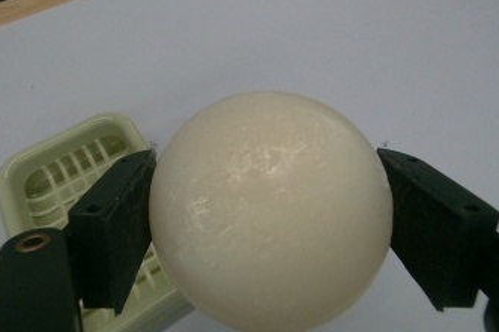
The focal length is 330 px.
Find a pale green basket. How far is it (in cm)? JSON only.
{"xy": [51, 172], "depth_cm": 20.1}
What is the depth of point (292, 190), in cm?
7.3
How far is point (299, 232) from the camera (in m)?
0.07
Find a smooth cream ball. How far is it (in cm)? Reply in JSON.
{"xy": [272, 203], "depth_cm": 7.2}
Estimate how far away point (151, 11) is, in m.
0.30
